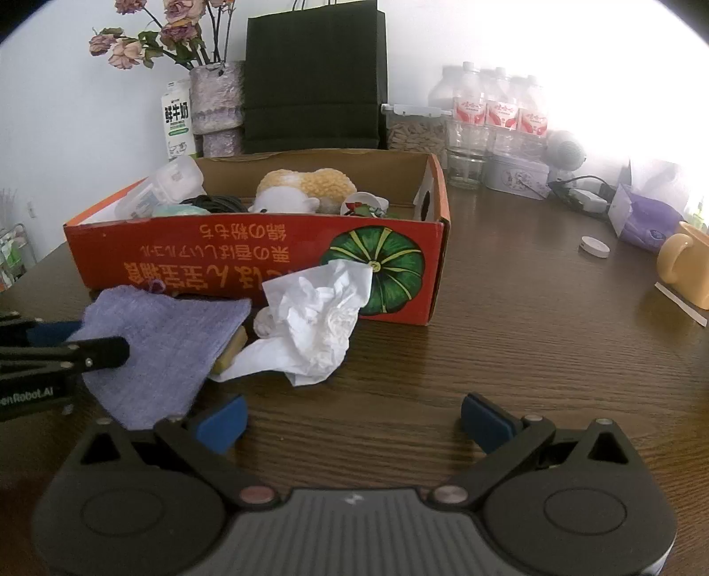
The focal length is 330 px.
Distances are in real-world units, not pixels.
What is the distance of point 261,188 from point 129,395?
235mm

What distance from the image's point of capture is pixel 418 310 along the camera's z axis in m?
0.199

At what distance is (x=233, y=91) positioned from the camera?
49.4cm

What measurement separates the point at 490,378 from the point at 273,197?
22.4cm

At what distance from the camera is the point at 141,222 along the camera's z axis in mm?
188

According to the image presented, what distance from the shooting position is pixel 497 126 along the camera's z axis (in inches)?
19.00

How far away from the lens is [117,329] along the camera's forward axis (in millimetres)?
180

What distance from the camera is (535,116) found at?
0.453 m

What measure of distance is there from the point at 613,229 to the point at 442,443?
0.491 meters

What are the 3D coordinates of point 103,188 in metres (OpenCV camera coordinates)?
(-0.838, -0.437, 0.791)

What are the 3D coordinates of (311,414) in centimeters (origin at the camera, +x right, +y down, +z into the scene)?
(-2.2, 4.7, 16.0)

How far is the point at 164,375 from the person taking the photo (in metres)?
0.143

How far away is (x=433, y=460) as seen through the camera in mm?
139

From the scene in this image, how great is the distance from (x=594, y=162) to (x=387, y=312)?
656 mm

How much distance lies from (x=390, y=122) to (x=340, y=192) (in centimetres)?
27.7

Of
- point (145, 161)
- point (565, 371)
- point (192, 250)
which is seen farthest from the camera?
point (145, 161)

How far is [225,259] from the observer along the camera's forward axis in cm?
19.9

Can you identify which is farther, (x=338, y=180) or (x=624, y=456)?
(x=338, y=180)

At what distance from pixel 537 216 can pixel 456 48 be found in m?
0.379

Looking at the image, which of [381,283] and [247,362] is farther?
[381,283]

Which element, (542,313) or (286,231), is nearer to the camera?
(286,231)

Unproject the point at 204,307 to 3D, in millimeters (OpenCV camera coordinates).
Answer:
(-91, -7, 186)

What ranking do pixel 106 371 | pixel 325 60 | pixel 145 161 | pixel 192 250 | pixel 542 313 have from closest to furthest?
pixel 106 371 → pixel 192 250 → pixel 542 313 → pixel 325 60 → pixel 145 161
